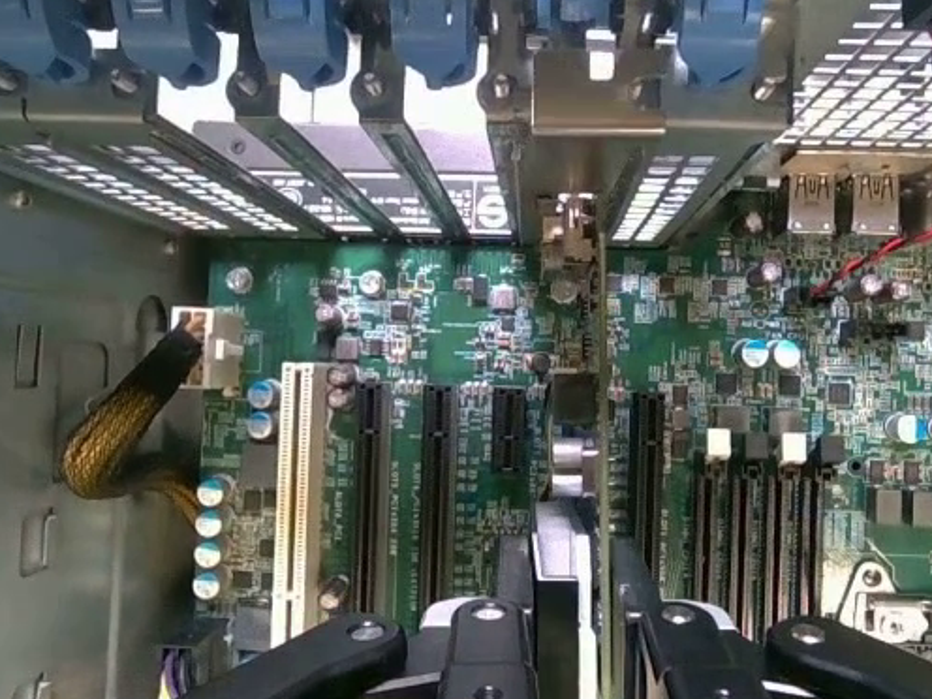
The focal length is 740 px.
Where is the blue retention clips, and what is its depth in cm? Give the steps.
Location: (286, 10)
Endpoints: (254, 24), (337, 8)
Apparent span = √((337 - 254)² + (24 - 8)²) = 85 px
Actual span ≈ 1.2 cm
Distance from the camera = focal length · actual span / apparent span = 740 · 1.2 / 85 = 10.4 cm
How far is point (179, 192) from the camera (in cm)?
16.7
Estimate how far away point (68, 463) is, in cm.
16.0
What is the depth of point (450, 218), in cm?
19.7
